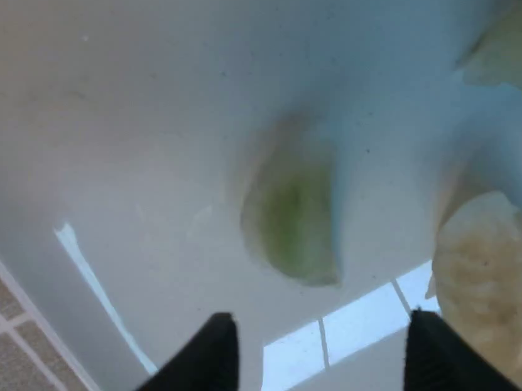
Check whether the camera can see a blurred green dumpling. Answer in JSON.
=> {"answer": true}
